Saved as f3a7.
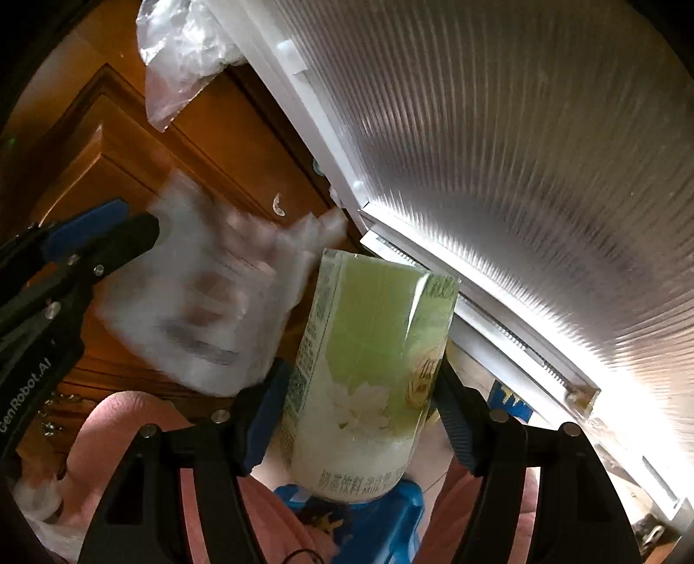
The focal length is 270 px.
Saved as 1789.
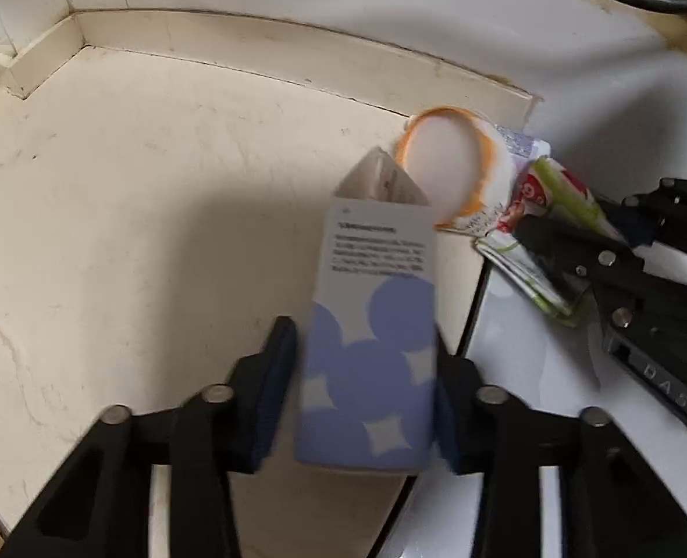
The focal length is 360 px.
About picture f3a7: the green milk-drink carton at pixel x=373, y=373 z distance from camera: 8.1 centimetres.
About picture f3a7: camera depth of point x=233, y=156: 17.3 centimetres.
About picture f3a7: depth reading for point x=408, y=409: 8.5 centimetres.
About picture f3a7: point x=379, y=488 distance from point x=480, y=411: 5.0 centimetres.
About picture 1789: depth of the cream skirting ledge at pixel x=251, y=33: 16.2 centimetres.
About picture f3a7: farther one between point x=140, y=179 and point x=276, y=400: Point x=140, y=179.
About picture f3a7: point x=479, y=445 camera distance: 6.1 centimetres.
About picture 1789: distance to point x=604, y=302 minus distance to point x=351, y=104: -7.1 centimetres.
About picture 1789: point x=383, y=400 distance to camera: 8.8 centimetres.
